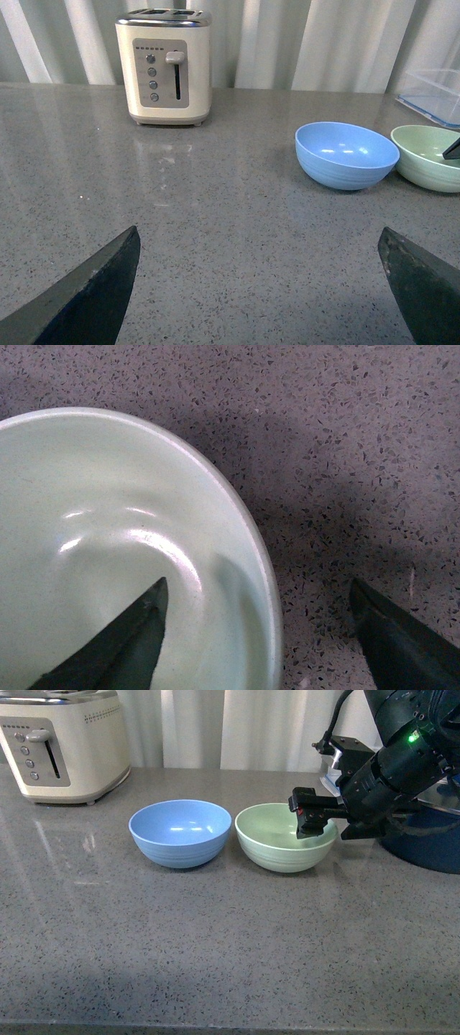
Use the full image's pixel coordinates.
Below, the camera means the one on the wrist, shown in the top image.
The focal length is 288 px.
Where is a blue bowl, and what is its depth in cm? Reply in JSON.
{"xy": [346, 153], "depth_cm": 44.1}
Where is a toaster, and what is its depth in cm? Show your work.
Position in the image: (166, 65)
Edge pixels: (122, 67), (209, 66)
Size in the image = √((209 − 122)² + (67 − 66)²) = 87 px
Actual size ≈ 14.6 cm
Depth = focal length × actual size / size in the image = 288 × 14.6 / 87 = 48.3 cm
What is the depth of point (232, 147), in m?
0.487
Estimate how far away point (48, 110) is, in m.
0.606
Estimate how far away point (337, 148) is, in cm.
44.6
